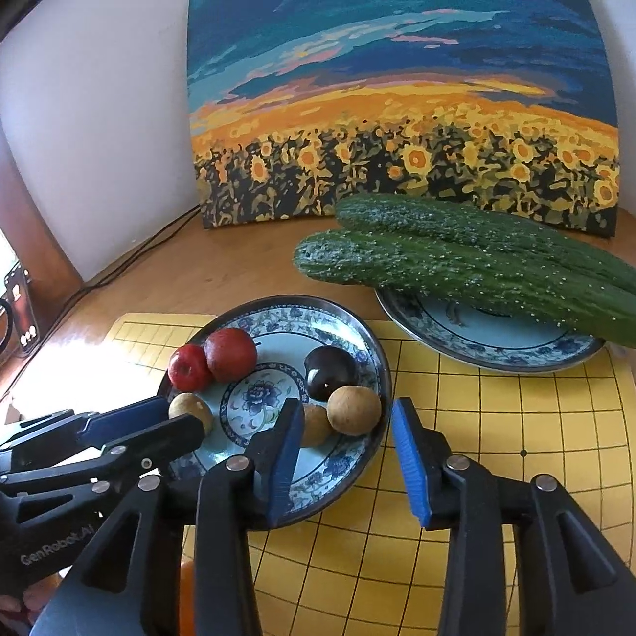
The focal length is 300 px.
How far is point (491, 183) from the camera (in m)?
0.236
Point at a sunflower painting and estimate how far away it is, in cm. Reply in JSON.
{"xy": [484, 102], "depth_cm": 19.7}
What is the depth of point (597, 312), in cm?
11.1
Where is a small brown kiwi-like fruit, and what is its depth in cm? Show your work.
Pixel: (353, 407)
Edge pixels: (327, 410), (381, 410)
Apparent span = 381 - 327 = 54 px
Physical span: about 2.4 cm
Distance = focal length * physical span / apparent span = 300 * 2.4 / 54 = 13.3 cm
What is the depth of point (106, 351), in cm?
23.2
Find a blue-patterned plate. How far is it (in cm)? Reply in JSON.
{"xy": [489, 341], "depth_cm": 16.0}
